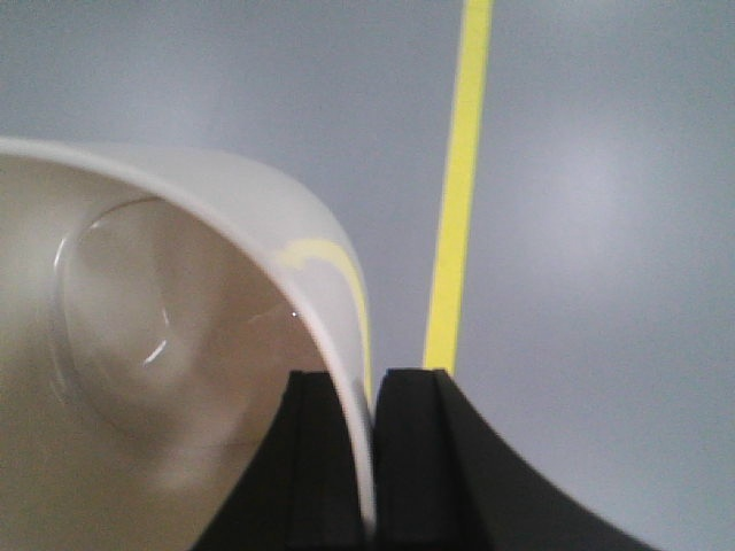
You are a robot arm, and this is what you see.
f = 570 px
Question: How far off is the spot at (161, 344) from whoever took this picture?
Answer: 19.4 centimeters.

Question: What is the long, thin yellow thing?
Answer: It is a straight yellow line or strip on the grey surface.

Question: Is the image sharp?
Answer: No, it is quite blurry.

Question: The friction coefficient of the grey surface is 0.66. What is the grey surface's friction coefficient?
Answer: The grey surface's friction coefficient is 0.66.

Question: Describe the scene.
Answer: A pale, rounded object with a glossy rim and a hollow-looking brownish inside fills the left side, close to the camera. Black gripper fingers reach in from the bottom edge, next to its rim. Behind them is a plain grey surface crossed by a yellow strip.

